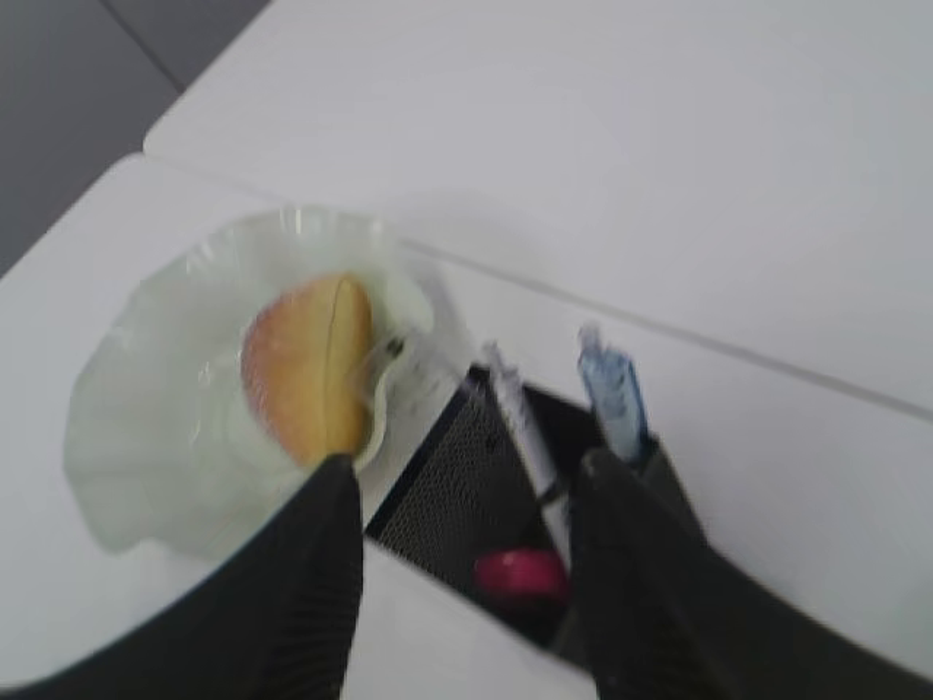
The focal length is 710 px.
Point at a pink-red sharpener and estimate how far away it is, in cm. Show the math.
Location: (524, 572)
Opposite edges: (519, 549), (521, 601)
Size in the image = sqrt((521 - 519)^2 + (601 - 549)^2) = 52 px
Physical size ≈ 1.9 cm
Depth = focal length * physical size / size in the image = 710 * 1.9 / 52 = 25.9 cm
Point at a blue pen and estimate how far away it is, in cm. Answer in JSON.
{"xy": [611, 391], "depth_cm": 19.0}
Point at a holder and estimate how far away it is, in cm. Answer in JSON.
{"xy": [481, 496], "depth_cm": 27.6}
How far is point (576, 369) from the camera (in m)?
0.360
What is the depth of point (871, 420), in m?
0.294
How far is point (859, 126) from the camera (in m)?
0.379
